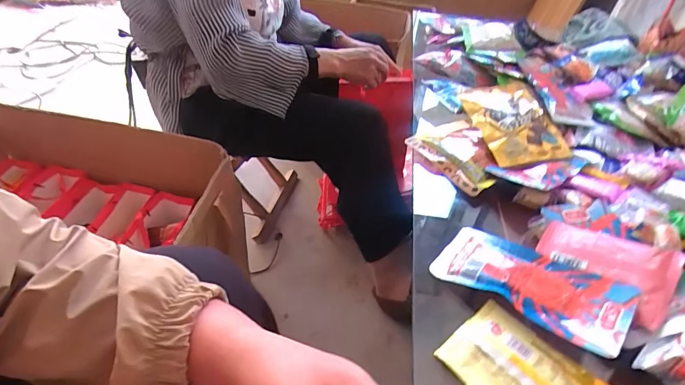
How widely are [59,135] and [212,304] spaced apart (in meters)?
0.732

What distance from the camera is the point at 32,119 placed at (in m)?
0.783

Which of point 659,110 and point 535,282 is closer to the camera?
point 535,282

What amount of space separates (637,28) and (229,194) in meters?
1.344

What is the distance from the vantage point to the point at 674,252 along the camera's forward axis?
1.418 feet

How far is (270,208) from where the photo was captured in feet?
3.901

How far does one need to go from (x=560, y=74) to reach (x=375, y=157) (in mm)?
439

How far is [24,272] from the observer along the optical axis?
0.955 feet

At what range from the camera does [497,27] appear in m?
0.879

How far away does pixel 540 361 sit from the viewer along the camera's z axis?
388 mm

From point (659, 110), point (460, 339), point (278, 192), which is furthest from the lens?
point (278, 192)

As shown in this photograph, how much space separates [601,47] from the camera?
100.7 cm

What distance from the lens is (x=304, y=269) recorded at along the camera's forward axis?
105.3 cm

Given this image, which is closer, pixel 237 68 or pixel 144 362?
pixel 144 362

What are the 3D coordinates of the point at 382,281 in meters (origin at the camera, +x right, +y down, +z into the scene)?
(0.090, 0.203, 0.880)

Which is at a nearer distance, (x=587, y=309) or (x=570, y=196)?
(x=587, y=309)

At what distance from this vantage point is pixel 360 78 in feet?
2.788

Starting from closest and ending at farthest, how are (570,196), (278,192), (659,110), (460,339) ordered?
1. (460,339)
2. (570,196)
3. (659,110)
4. (278,192)

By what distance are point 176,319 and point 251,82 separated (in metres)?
0.565

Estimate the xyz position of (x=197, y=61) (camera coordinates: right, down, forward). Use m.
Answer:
(-0.290, -0.263, 0.777)

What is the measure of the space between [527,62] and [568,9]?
999mm

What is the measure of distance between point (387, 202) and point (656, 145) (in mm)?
601

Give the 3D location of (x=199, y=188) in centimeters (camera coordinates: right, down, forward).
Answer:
(-30.2, -0.9, 81.4)
